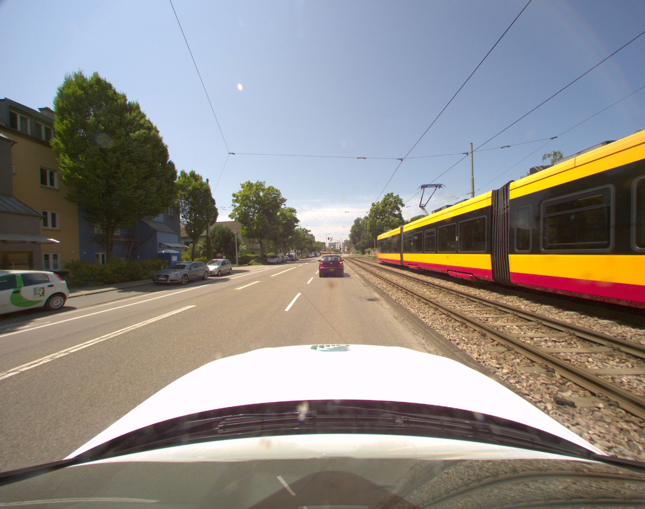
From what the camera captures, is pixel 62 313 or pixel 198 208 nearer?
pixel 62 313

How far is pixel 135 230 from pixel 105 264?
528 cm

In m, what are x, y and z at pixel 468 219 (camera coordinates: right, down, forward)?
(5.38, -1.28, 9.20)

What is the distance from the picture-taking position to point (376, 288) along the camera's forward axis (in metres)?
9.40

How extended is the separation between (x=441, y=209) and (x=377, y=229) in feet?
185

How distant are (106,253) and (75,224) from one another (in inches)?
118

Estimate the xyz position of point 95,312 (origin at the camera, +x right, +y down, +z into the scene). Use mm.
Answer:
(-7729, 1950, 8053)

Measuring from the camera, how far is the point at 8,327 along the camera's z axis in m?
6.81

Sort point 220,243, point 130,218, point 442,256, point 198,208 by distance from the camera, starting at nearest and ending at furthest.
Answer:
point 442,256 → point 130,218 → point 198,208 → point 220,243

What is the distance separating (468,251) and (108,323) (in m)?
11.4

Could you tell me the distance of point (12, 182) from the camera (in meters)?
13.0

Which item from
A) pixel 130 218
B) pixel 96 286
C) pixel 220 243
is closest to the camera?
pixel 96 286

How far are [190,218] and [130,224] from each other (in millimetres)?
8604

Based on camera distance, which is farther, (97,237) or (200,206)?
(200,206)

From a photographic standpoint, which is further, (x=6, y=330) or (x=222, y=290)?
(x=222, y=290)

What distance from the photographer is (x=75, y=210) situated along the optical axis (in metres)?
17.1

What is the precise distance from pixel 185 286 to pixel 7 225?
8207mm

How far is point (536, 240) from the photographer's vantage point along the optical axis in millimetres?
6391

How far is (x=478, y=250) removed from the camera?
8606 mm

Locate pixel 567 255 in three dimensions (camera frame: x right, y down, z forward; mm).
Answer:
(5345, 48, 5354)

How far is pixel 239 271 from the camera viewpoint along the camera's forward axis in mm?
27326

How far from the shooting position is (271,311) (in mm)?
6516

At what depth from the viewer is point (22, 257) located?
42.0ft
